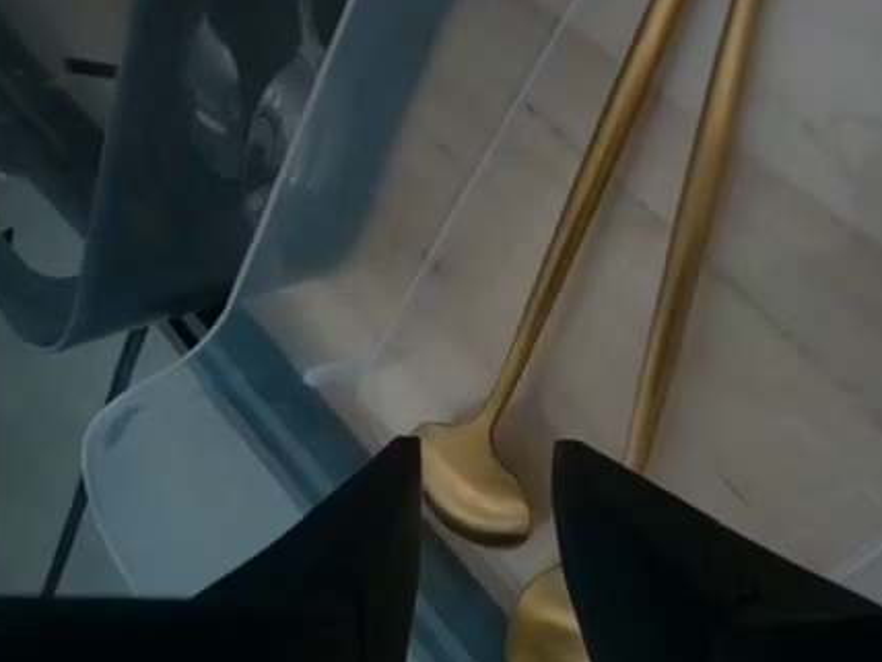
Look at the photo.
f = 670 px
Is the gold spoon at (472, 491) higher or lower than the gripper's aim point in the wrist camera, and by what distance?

3.0 cm down.

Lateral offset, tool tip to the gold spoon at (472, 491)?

0.2 cm to the left.

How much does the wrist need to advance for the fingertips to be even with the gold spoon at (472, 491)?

Approx. 4.4 cm.

